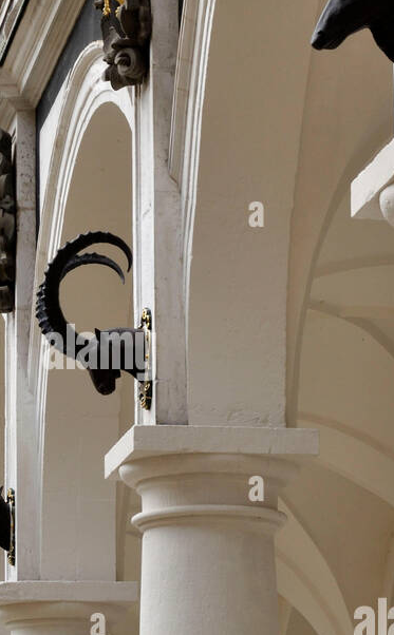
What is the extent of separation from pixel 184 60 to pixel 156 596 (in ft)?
6.29

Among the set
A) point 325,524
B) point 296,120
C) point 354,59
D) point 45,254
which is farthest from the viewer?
point 325,524

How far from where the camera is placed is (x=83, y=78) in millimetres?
10807

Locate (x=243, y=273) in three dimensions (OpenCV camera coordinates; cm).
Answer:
(17, -16, 858)

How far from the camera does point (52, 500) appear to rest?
11.6 metres

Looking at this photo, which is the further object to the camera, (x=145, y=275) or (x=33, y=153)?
(x=33, y=153)

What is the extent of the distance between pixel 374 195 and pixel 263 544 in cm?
304

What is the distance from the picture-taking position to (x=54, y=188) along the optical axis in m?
11.6

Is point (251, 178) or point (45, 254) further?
point (45, 254)

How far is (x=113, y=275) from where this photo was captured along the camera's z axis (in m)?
11.2

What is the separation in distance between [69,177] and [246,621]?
3.42m

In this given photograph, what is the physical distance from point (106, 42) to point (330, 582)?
9.14m

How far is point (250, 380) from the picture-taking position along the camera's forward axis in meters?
8.63

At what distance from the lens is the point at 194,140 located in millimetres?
8519

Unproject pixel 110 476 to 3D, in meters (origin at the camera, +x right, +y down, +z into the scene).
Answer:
(-0.33, 0.60, 9.02)

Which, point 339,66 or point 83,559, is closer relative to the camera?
point 339,66

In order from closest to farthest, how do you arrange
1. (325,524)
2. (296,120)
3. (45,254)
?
(296,120)
(45,254)
(325,524)

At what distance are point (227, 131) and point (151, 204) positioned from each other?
478mm

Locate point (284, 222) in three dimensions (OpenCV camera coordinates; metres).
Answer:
(0.31, -0.34, 8.54)

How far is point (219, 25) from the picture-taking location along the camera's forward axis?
8.27m

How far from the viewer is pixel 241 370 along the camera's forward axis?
28.3ft

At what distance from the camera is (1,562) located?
14482 mm

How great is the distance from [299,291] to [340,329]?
6.45 metres
